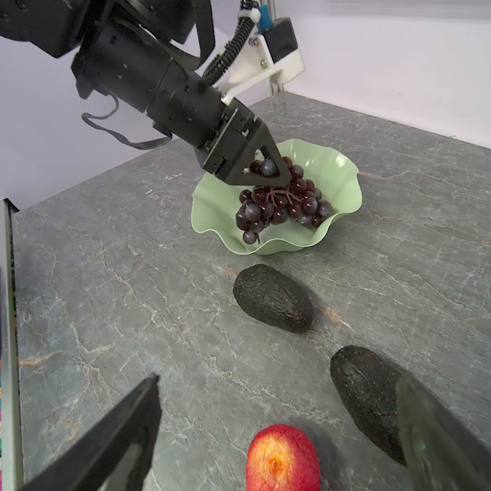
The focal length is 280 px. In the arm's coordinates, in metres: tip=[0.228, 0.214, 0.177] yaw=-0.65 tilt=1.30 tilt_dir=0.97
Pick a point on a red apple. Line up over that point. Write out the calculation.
Red apple: pixel (282, 467)
Spot straight below the gripper: (300, 468)
Gap right in the picture ≈ -0.012 m
Gap up in the picture ≈ 0.001 m
Picture right, in the arm's axes = (cos(yaw), sin(yaw)) = (cos(-0.65), sin(-0.65)) = (0.796, -0.605)
Picture up, in the arm's axes = (-sin(yaw), cos(yaw)) = (0.605, 0.796)
Move = gap right * picture right + gap up * picture up = -0.012 * (0.796, -0.605) + 0.001 * (0.605, 0.796) = (-0.009, 0.008) m
Goal = tip + move = (0.228, 0.214) + (-0.009, 0.008) = (0.219, 0.222) m
Distance to move = sqrt((-0.009)^2 + 0.008^2) = 0.012 m
Lined up before moving (within 0.02 m)? 0.012 < 0.02, so yes
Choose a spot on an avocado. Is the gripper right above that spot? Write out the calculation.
Avocado: pixel (269, 295)
Spot straight below the gripper: (300, 468)
Gap right in the picture ≈ -0.022 m
Gap up in the picture ≈ 0.128 m
Picture right, in the arm's axes = (cos(yaw), sin(yaw)) = (cos(-0.65), sin(-0.65)) = (0.796, -0.605)
Picture up, in the arm's axes = (-sin(yaw), cos(yaw)) = (0.605, 0.796)
Move = gap right * picture right + gap up * picture up = -0.022 * (0.796, -0.605) + 0.128 * (0.605, 0.796) = (0.060, 0.115) m
Goal = tip + move = (0.228, 0.214) + (0.060, 0.115) = (0.288, 0.329) m
Distance to move = sqrt(0.060^2 + 0.115^2) = 0.130 m
Lined up (within 0.02 m)? 0.130 >= 0.02, so no
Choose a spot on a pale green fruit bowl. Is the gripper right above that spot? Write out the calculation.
Pale green fruit bowl: pixel (326, 164)
Spot straight below the gripper: (300, 468)
Gap right in the picture ≈ 0.063 m
Gap up in the picture ≈ 0.334 m
Picture right, in the arm's axes = (cos(yaw), sin(yaw)) = (cos(-0.65), sin(-0.65)) = (0.796, -0.605)
Picture up, in the arm's axes = (-sin(yaw), cos(yaw)) = (0.605, 0.796)
Move = gap right * picture right + gap up * picture up = 0.063 * (0.796, -0.605) + 0.334 * (0.605, 0.796) = (0.252, 0.228) m
Goal = tip + move = (0.228, 0.214) + (0.252, 0.228) = (0.480, 0.442) m
Distance to move = sqrt(0.252^2 + 0.228^2) = 0.340 m
Lined up (within 0.02 m)? 0.340 >= 0.02, so no
